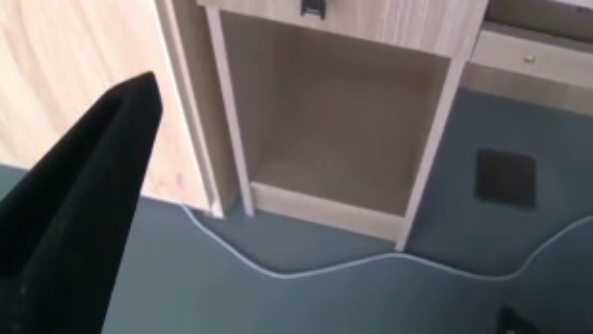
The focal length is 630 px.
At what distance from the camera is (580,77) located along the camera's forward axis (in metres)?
0.592

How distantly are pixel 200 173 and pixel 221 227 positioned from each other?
8.05 inches

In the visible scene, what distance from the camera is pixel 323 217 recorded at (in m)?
1.074

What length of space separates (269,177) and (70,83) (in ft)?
1.128

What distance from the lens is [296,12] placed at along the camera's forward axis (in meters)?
0.606

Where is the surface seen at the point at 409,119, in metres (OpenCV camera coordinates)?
(0.195, -0.080, 1.069)

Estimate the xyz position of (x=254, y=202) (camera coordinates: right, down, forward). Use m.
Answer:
(-0.069, 0.060, 1.086)

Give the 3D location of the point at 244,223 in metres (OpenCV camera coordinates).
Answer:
(-0.087, 0.098, 1.120)

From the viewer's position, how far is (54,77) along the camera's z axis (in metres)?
0.801

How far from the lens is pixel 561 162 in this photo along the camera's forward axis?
1173 millimetres

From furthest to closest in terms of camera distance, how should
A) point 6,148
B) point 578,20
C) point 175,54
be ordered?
point 6,148 > point 175,54 > point 578,20

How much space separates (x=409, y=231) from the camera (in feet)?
3.302

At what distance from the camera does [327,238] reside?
110.4 centimetres

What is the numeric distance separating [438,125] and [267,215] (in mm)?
459

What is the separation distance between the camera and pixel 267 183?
101.4 centimetres

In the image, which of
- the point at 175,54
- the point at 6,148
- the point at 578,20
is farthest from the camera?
the point at 6,148

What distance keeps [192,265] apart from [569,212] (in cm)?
67.2

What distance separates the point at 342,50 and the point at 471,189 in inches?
13.63

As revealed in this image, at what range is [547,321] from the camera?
3.403ft

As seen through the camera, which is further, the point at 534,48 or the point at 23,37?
the point at 23,37

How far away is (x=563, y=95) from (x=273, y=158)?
0.601 metres

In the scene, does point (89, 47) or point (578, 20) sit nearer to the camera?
point (578, 20)

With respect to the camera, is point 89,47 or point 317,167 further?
point 317,167
